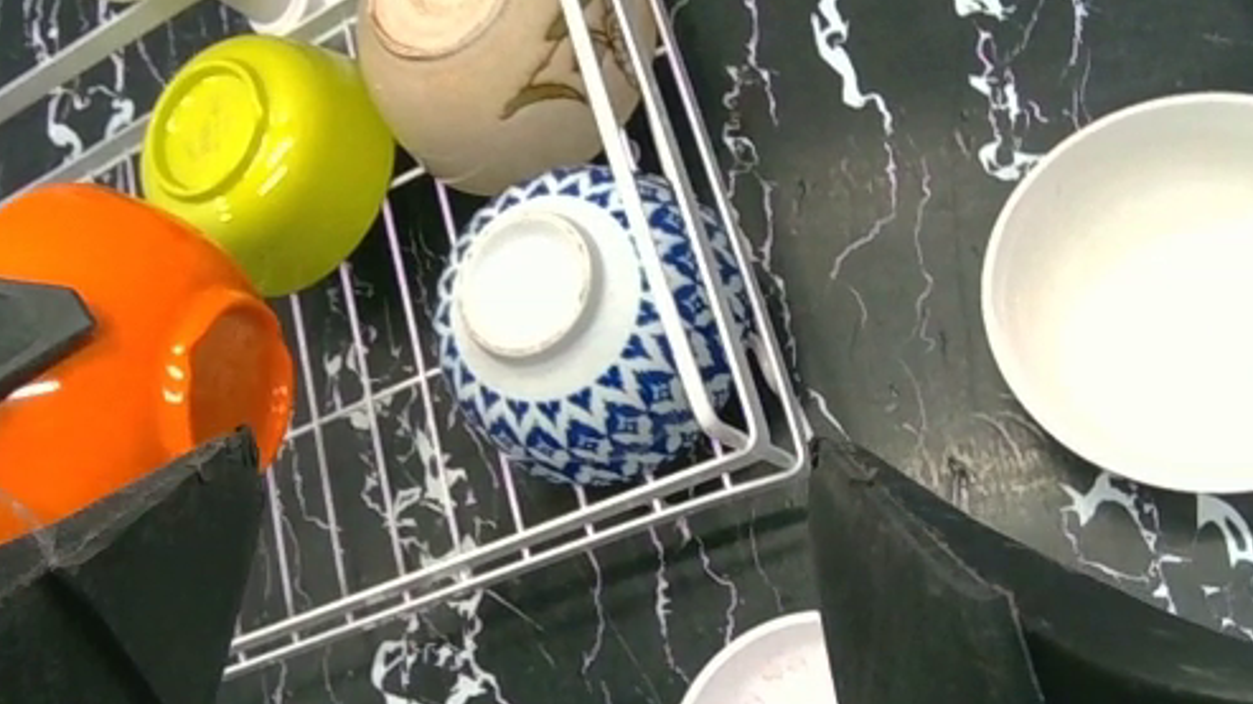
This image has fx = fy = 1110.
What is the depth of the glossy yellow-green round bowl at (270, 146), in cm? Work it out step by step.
Physical size ≈ 10.0 cm
Edges: (178, 74), (369, 227)
Size in the image = √((369 - 178)² + (227 - 74)²) = 245 px
Depth = focal length × physical size / size in the image = 1110 × 10.0 / 245 = 45.3 cm
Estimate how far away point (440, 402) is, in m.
0.475
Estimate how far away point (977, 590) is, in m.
0.091
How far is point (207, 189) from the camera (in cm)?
42.5
